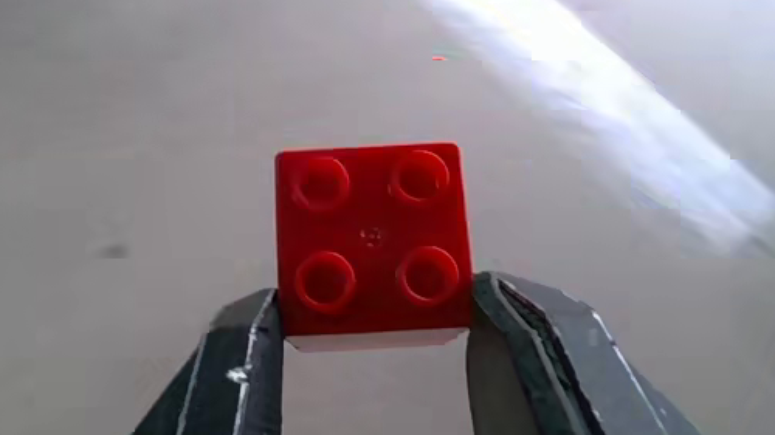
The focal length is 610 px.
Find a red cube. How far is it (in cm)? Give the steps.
Location: (372, 219)
Edge pixels: (278, 244), (467, 235)
Apparent size = sqrt((467 - 278)**2 + (244 - 235)**2) = 189 px
True size ~ 3.0 cm
Distance from the camera = focal length * true size / apparent size = 610 * 3.0 / 189 = 9.7 cm
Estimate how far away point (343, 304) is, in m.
0.09
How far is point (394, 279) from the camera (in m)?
0.10
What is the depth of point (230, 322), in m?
0.08
